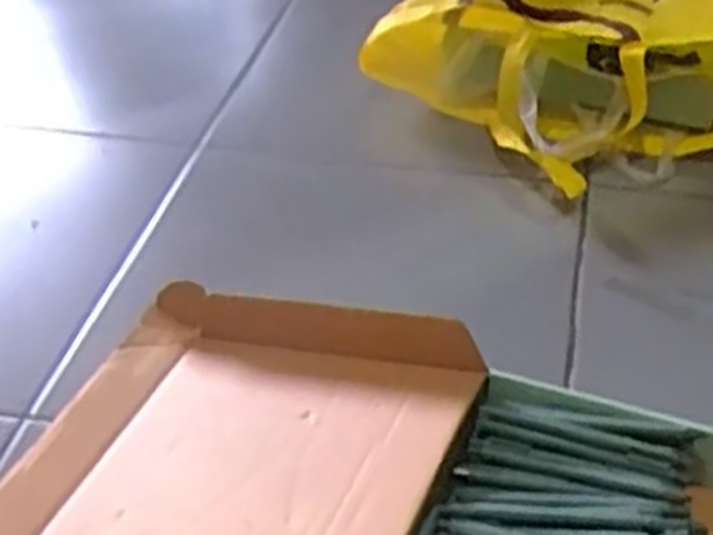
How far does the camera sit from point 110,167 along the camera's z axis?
1146 mm

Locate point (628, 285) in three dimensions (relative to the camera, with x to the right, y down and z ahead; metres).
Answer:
(0.243, 0.016, 0.944)

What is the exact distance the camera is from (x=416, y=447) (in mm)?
709

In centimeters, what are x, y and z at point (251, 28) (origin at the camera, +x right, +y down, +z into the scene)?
(-13.5, -30.7, 138.0)

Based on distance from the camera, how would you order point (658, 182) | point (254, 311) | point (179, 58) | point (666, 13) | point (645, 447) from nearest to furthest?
1. point (645, 447)
2. point (254, 311)
3. point (658, 182)
4. point (666, 13)
5. point (179, 58)

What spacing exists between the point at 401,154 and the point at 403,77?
13.3cm

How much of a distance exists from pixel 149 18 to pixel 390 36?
421 mm

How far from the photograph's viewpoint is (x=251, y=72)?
4.017ft

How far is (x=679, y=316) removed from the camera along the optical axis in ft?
2.954

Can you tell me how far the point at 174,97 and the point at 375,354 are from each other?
0.578m

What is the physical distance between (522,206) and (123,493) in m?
0.501

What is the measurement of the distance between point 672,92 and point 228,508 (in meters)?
0.673

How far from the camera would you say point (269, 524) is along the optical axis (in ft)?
2.215

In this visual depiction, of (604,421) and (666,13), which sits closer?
(604,421)

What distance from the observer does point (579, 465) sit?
2.359 feet

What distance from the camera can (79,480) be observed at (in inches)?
29.70

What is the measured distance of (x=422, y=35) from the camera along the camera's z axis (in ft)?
3.853

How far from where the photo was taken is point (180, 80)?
129.1cm

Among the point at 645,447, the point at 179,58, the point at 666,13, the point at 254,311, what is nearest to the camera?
the point at 645,447

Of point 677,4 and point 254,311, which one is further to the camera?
point 677,4

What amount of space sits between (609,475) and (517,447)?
6.5 cm

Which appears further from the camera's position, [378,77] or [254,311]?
[378,77]

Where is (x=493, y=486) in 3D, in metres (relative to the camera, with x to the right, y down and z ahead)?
(0.093, 0.148, 0.716)
